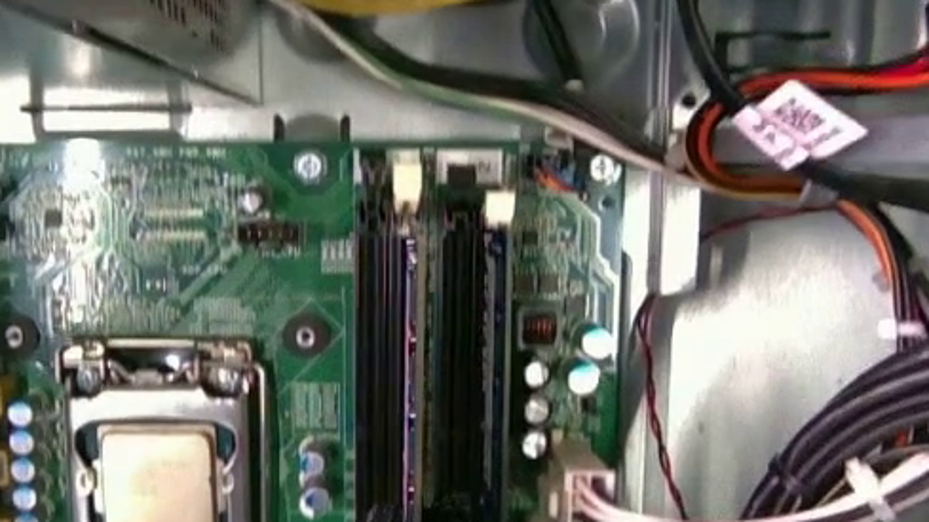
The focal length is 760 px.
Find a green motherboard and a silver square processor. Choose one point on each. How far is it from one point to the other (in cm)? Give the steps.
Green motherboard: at (73, 393), depth ≈ 19.1 cm
Silver square processor: at (156, 483), depth ≈ 19.2 cm
Offset across the image ≈ 3.1 cm
Depth offset = 19.2 − 19.1 = 0.1 cm
Distance = √(offset across the image² + depth offset²) = √(3.1² + 0.1²) = 3.1 cm
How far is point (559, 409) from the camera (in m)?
0.19
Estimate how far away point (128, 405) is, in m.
0.19
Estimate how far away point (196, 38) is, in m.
0.12
